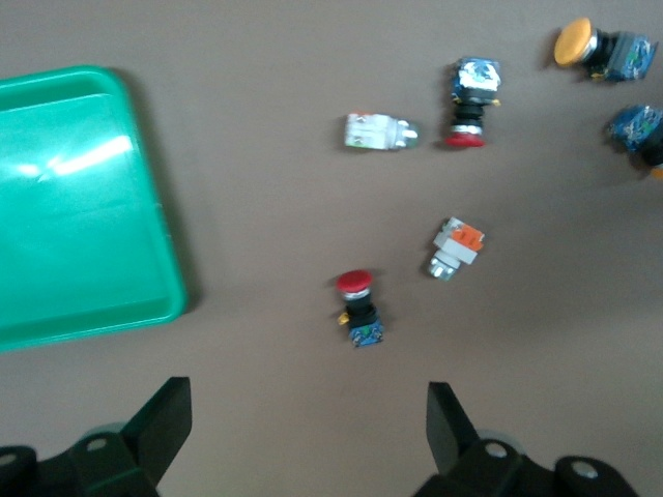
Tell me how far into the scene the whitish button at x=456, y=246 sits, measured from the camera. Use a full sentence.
The distance from the camera to the whitish button at x=456, y=246 is 40.7 cm.

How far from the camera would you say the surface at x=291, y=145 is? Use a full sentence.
In camera coordinates, the surface at x=291, y=145 has a depth of 39.6 cm.

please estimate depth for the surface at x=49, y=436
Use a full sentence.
The surface at x=49, y=436 sits 48.0 cm from the camera.

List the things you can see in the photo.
I can see a green tray, two red-capped push buttons, two yellow-orange-capped or tipped blue and black parts, two whitish parts with clear ends, and two black gripper fingers.

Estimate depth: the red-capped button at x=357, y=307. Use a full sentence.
The red-capped button at x=357, y=307 has a depth from the camera of 42.1 cm.

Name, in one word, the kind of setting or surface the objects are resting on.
Tabletop

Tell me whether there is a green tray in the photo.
Yes, there is a green tray on the left side.

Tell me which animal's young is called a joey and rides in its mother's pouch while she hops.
A young kangaroo is called a joey and rides in its mother's pouch.

